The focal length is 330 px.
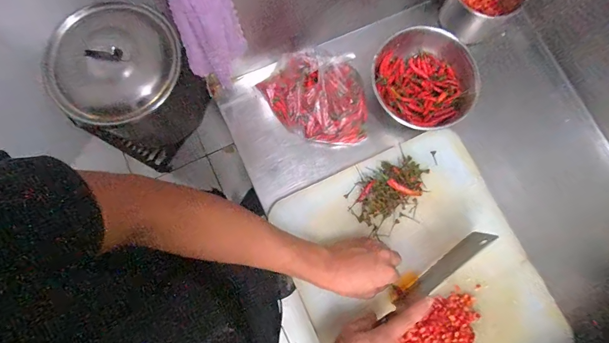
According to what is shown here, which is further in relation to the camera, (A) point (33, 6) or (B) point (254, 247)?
(A) point (33, 6)

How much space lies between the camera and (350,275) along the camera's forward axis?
1.380ft

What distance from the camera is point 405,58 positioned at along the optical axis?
57.1 centimetres

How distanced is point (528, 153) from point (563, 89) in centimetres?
13.2

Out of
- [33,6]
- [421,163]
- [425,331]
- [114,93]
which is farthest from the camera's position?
[33,6]

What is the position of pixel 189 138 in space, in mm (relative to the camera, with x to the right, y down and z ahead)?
(-472, -136, 1348)

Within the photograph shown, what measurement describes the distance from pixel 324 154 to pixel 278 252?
8.63 inches

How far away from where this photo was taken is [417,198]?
52.4cm

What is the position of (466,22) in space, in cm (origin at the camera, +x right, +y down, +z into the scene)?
(28.4, -26.0, 56.9)

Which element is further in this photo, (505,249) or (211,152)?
(211,152)

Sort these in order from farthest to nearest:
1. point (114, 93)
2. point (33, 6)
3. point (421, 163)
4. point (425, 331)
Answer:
point (33, 6), point (114, 93), point (421, 163), point (425, 331)

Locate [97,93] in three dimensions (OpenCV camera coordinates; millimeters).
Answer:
(-591, -222, 934)

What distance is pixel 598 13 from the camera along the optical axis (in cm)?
55.9

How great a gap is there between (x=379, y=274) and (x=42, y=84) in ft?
3.38

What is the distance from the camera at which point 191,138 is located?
52.91 inches

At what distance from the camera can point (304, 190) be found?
527 millimetres

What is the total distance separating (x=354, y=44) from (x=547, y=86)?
1.267 feet

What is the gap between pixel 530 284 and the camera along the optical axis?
50.1 cm

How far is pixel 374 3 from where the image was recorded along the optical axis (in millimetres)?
579

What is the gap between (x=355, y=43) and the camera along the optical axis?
61.0cm

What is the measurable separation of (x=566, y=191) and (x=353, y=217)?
16.75 inches

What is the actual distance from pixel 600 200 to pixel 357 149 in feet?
1.44

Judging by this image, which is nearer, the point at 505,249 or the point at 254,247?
the point at 254,247
